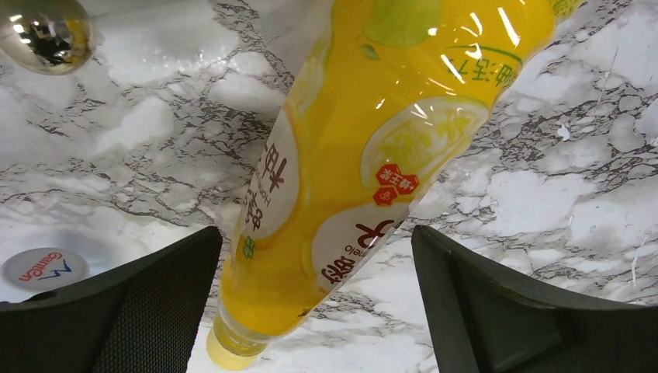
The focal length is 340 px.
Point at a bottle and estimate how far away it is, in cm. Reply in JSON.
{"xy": [414, 62], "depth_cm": 8.8}
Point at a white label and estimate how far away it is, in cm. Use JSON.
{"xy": [354, 232], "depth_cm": 11.0}
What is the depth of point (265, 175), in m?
0.118
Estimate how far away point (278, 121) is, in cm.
11.6
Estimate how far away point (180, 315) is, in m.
0.109
